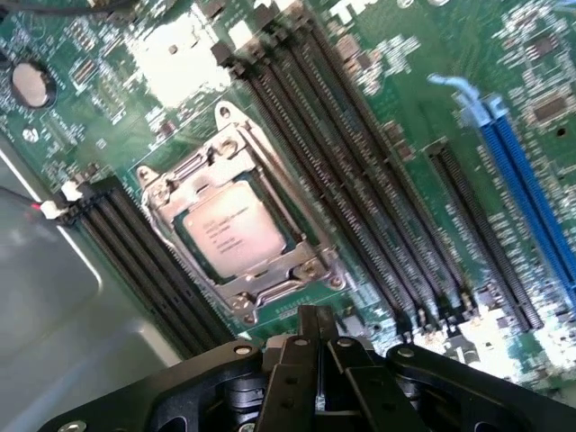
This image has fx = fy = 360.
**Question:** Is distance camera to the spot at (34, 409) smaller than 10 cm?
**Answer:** no

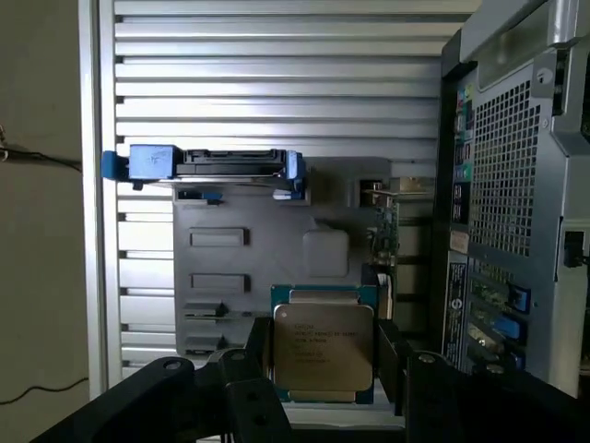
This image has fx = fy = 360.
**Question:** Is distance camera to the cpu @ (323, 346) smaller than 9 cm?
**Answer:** no

